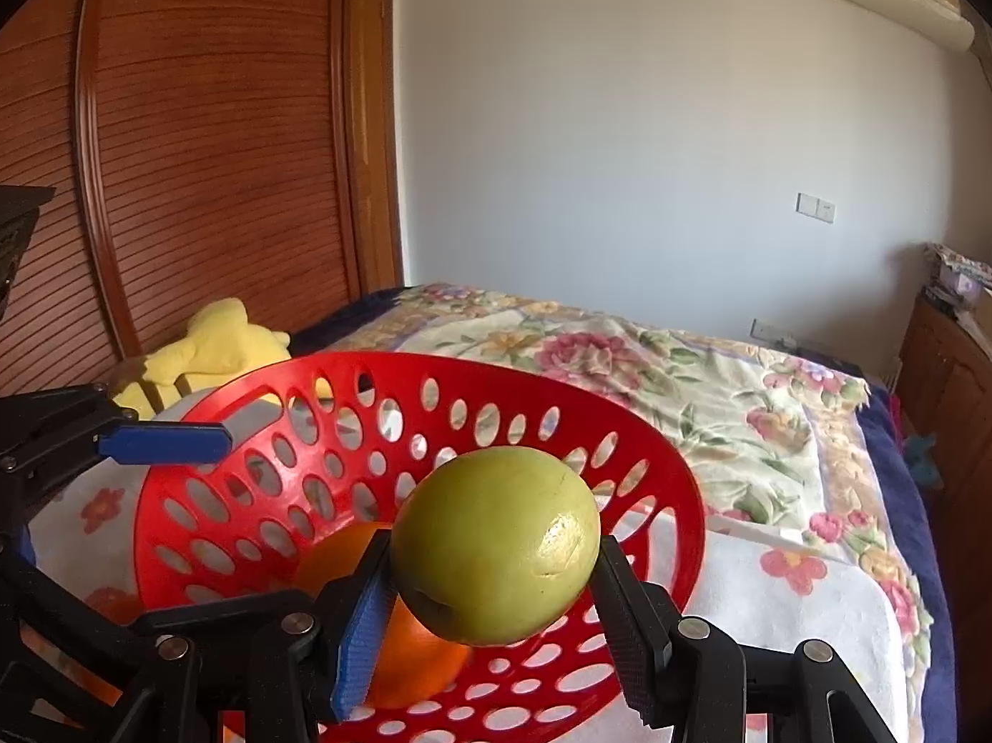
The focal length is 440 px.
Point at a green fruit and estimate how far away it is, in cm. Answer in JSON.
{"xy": [496, 544], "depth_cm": 8.6}
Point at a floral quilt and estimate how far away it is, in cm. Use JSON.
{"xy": [765, 427], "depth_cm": 80.0}
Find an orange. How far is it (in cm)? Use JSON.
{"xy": [416, 663], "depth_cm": 14.0}
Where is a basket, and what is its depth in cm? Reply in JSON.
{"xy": [336, 437], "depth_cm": 26.1}
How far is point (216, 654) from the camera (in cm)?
6.5
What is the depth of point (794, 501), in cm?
62.4
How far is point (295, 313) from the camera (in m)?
1.027
